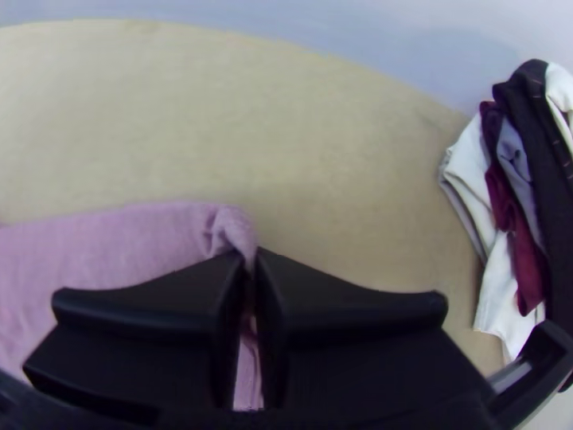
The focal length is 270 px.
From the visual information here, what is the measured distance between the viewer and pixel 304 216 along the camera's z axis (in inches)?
7.22

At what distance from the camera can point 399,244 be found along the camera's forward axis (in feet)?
0.650

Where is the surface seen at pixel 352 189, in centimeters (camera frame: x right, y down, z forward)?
(4.9, -1.8, 19.8)

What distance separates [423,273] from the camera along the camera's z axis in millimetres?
198

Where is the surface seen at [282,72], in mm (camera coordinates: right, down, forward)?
(-1, -121, 212)

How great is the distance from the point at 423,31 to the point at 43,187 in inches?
16.90

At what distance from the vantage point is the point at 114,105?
0.166 m

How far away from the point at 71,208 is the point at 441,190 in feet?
0.980

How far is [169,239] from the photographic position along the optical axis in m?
0.137

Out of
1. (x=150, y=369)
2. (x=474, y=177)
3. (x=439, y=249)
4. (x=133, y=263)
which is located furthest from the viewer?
(x=439, y=249)

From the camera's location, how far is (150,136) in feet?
0.552

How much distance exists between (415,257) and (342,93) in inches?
5.98

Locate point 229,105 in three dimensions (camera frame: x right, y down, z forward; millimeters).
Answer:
(-42, -82, 191)

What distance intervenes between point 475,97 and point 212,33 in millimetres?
403

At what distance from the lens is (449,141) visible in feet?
0.811

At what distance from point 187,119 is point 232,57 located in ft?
0.247

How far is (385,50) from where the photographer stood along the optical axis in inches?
11.81

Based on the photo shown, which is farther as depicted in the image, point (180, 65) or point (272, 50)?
point (272, 50)

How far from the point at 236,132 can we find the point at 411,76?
299mm

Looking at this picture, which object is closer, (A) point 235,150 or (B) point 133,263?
(B) point 133,263

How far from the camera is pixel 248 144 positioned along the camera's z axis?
18.6cm

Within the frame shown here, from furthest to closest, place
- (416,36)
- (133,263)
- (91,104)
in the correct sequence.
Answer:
1. (416,36)
2. (91,104)
3. (133,263)

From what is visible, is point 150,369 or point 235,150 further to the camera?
point 235,150
